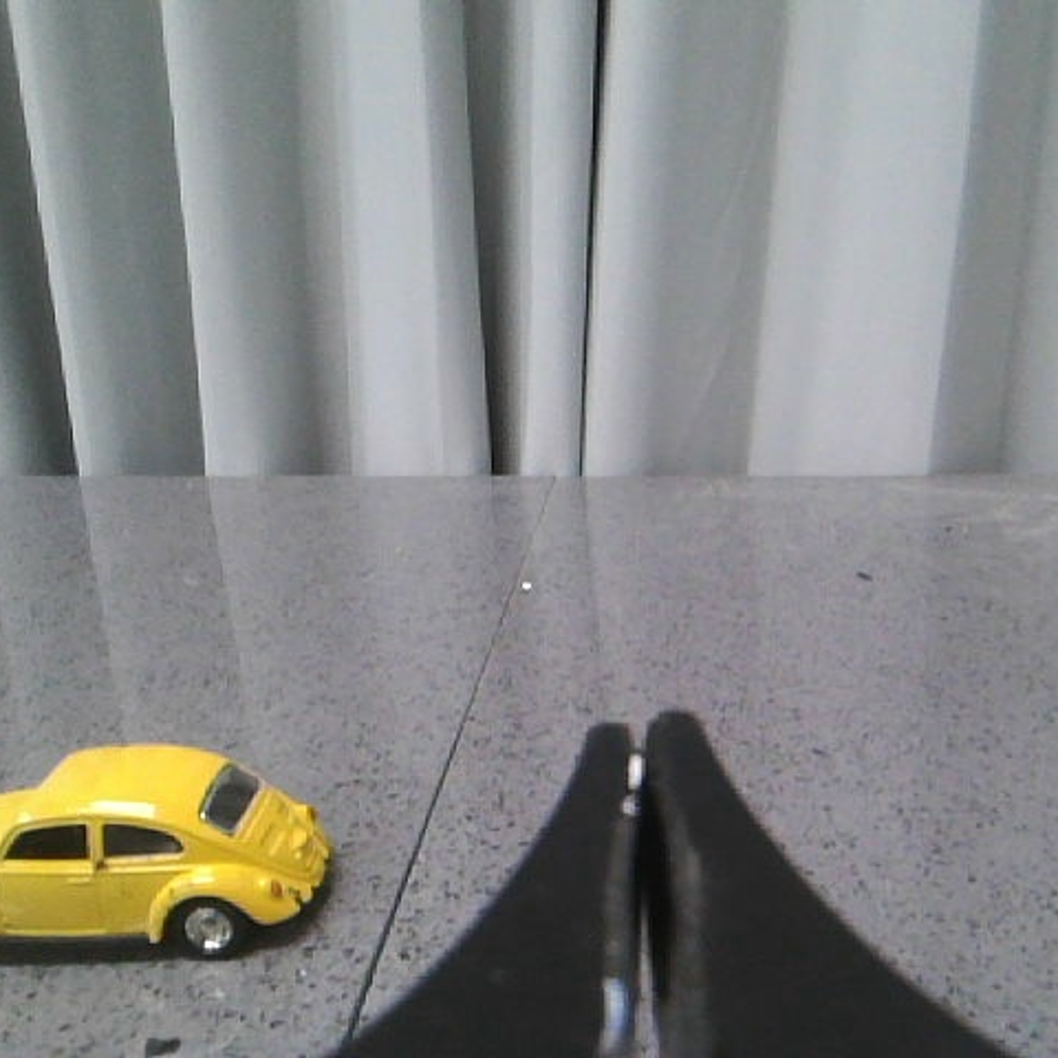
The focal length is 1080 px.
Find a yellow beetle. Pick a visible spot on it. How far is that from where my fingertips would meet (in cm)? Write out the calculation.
Where the fingertips would meet: at (662, 801), depth: about 11.7 cm
Yellow beetle: at (168, 843), depth: about 26.8 cm
Ahead = object depth - fingertip depth = 26.8 - 11.7 = 15.1 cm
Right of the fingertips: about -11.7 cm
Down from the fingertips: about 5.1 cm
Straight-line distance = sqrt(ahead^2 + right^2 + down^2) = sqrt(15.1^2 + (-11.7)^2 + 5.1^2) = 19.8 cm
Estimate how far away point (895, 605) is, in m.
0.488
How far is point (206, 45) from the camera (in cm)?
64.5
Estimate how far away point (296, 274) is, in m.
0.709
